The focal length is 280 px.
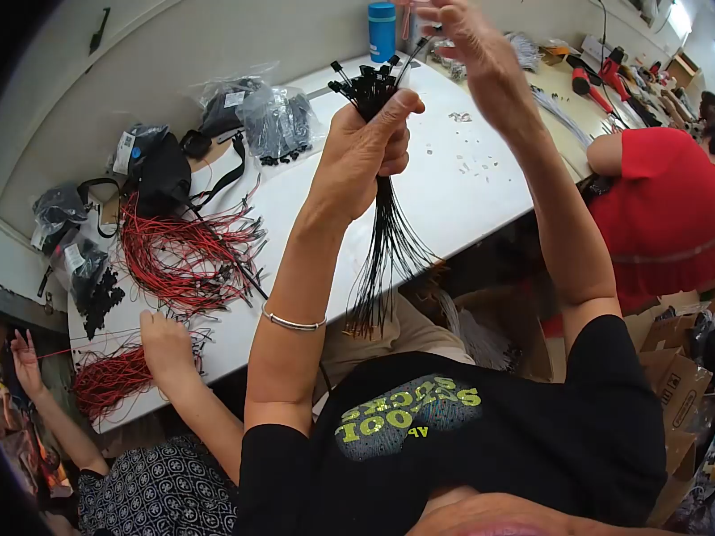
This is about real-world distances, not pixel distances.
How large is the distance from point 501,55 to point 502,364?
107.5 centimetres

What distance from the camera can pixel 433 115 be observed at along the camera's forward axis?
48.7cm

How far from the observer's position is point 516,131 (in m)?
0.155

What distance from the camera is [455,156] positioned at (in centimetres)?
45.1

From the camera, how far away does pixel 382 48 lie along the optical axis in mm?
536

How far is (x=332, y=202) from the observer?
0.204 metres

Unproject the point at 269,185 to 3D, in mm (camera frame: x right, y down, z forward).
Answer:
(-163, -150, 471)

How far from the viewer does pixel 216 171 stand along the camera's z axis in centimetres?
49.9

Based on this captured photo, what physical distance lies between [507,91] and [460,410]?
270 mm

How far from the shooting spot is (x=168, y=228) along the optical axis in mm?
422

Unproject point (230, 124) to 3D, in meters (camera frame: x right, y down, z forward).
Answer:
(-0.304, -0.330, 0.527)

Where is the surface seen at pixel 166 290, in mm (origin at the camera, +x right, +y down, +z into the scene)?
(-349, 39, 412)

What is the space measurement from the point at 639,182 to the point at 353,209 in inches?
23.53

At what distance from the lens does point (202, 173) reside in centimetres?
50.5

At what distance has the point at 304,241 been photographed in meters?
0.217

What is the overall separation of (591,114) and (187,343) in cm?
124.2
